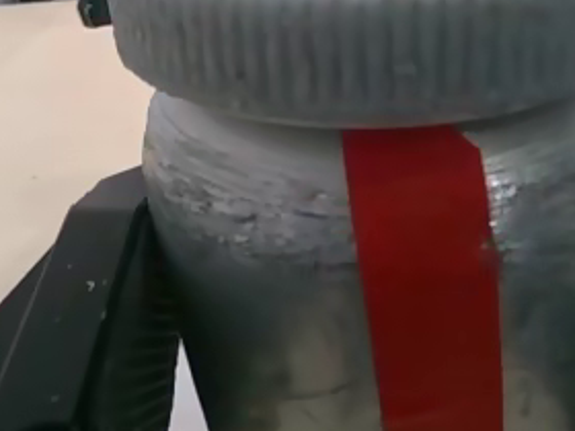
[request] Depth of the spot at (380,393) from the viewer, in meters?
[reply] About 0.07 meters.
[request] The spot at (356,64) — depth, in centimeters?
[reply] The depth is 6 centimeters.
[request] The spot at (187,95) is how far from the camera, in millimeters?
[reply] Depth: 63 millimeters.
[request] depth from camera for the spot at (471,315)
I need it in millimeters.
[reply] 63 millimeters, roughly.
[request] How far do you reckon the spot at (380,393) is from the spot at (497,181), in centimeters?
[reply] The distance is about 2 centimeters.
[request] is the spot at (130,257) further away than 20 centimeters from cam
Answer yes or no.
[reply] No
